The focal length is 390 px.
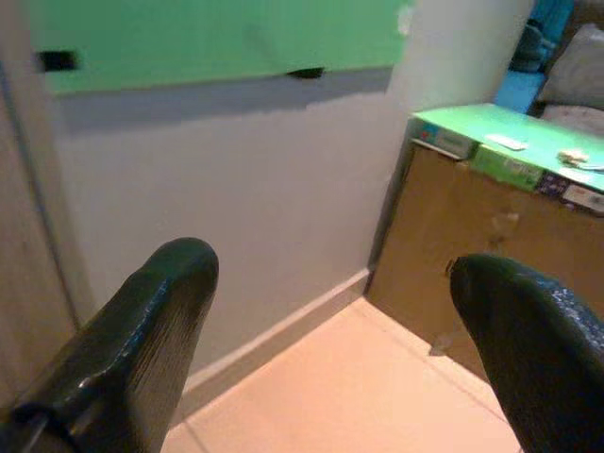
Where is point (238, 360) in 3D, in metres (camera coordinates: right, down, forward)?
(-0.151, 0.296, 0.858)

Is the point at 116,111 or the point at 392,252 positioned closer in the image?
the point at 116,111

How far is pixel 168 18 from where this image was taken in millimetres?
402

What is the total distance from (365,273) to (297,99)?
2.144ft

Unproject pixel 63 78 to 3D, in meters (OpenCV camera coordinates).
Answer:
(-0.232, -0.143, 0.366)

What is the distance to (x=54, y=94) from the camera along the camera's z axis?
36.7 centimetres

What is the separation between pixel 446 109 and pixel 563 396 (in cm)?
102.6

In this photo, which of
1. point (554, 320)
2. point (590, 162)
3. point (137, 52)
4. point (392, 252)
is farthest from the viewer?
point (392, 252)

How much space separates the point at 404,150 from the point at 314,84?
427mm

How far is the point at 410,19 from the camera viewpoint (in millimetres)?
735

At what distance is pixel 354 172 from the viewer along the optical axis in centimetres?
87.7

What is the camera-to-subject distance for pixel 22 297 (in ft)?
1.400

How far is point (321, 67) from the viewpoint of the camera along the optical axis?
0.605 m

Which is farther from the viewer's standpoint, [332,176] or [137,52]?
[332,176]

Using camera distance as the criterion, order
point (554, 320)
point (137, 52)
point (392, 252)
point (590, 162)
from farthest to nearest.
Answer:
point (392, 252) > point (590, 162) > point (137, 52) > point (554, 320)

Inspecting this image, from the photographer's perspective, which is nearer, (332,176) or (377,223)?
(332,176)

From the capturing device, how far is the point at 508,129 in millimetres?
930

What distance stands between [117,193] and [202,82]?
175 millimetres

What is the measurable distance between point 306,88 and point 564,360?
0.610m

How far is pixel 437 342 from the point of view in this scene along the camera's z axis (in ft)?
3.370

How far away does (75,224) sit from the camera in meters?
0.462

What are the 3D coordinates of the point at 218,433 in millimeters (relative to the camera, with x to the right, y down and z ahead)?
(-181, 425, 795)

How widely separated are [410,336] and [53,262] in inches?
35.30
